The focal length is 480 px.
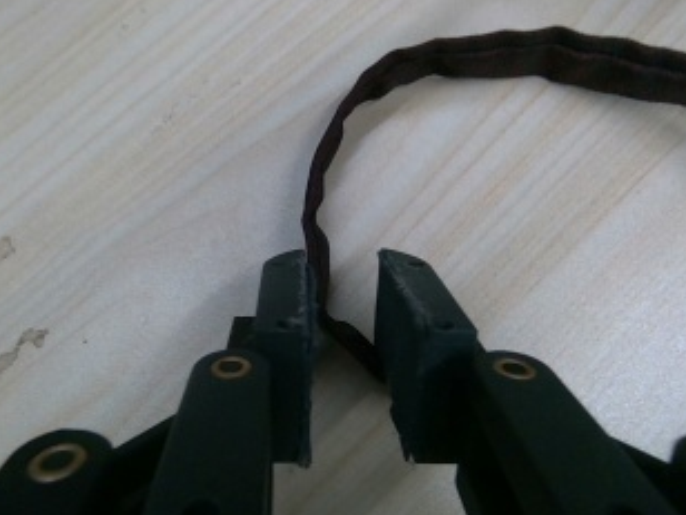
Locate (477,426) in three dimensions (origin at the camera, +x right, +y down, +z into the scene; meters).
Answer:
(0.019, 0.024, 0.069)

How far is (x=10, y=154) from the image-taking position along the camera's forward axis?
0.417 ft

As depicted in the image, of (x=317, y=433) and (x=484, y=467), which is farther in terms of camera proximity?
(x=317, y=433)

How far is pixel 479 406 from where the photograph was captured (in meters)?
0.068

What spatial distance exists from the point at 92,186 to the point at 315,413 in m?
0.083

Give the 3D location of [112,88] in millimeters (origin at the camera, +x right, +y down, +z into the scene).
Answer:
(-65, -48, 131)

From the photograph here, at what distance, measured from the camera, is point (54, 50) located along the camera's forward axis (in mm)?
134

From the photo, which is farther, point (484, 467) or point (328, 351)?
point (328, 351)

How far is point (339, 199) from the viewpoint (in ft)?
0.398

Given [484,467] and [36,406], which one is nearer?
[484,467]

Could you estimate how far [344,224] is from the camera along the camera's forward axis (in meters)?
0.120

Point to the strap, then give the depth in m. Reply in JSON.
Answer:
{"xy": [497, 54], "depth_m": 0.125}

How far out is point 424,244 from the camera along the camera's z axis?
0.118 metres

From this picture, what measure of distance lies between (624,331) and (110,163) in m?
0.133

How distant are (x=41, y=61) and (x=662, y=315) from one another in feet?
0.576

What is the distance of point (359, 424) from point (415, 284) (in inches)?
1.67

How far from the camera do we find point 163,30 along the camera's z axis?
135 millimetres

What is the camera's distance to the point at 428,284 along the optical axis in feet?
0.277
